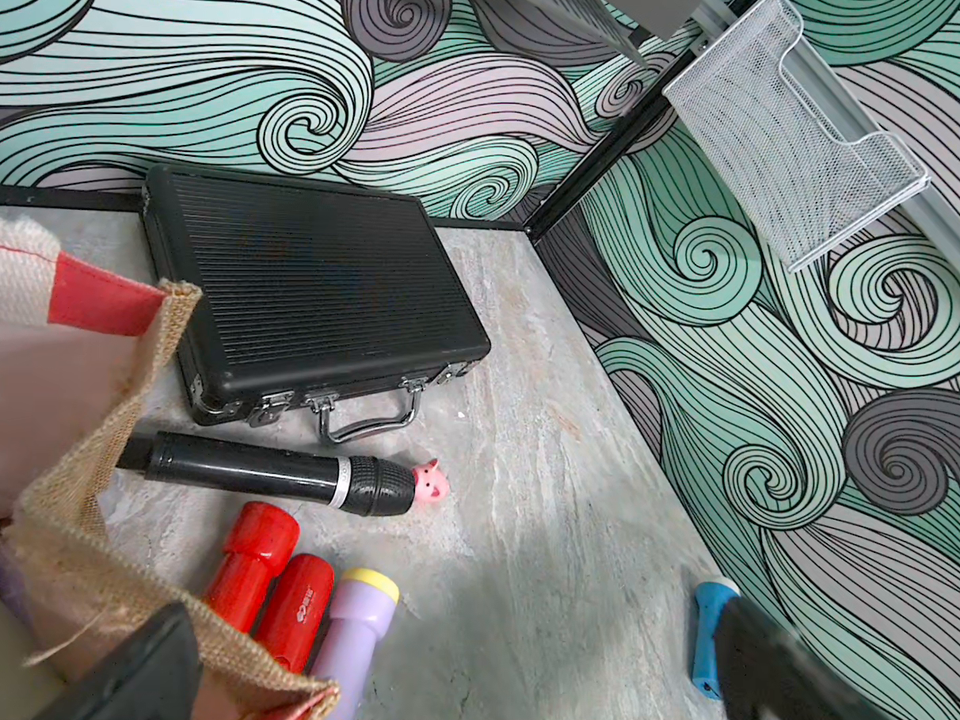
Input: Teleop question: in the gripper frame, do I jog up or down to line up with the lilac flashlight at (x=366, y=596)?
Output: Go down.
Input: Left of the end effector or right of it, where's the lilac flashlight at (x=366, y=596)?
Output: The answer is left.
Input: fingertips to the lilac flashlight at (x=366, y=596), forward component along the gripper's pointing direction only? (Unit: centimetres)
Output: About 18.9 centimetres along the axis.
